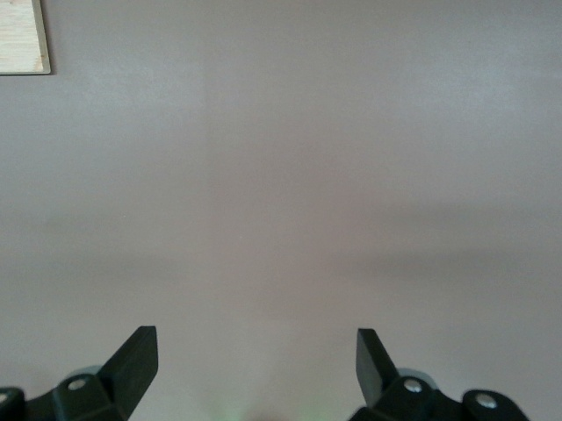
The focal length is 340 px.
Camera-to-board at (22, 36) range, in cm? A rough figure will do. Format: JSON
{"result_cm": 49}
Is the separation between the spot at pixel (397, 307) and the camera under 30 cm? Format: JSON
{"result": false}
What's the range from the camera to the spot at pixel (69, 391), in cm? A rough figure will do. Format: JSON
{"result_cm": 10}
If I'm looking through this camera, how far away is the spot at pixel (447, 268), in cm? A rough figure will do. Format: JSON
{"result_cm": 57}
